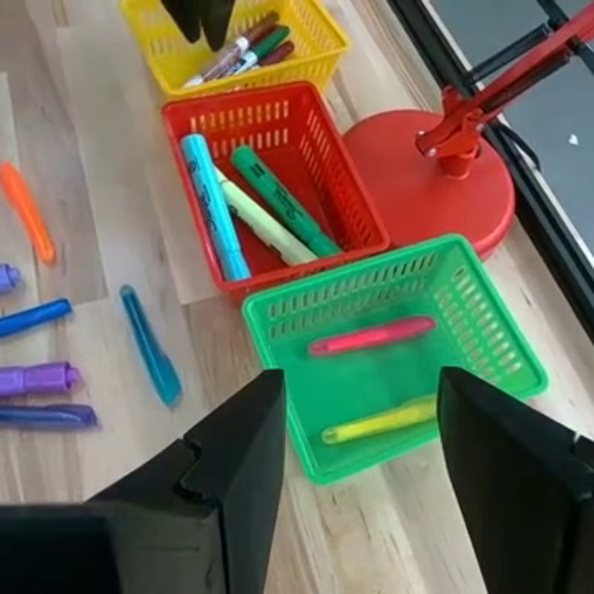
Question: Work out how far left or right the green bin at (390,357) is from the claw.
A. 38 millimeters right
B. 38 millimeters left
Answer: A

Question: Depth estimate for the green bin at (390,357), please.
A. 173 millimeters
B. 363 millimeters
Answer: B

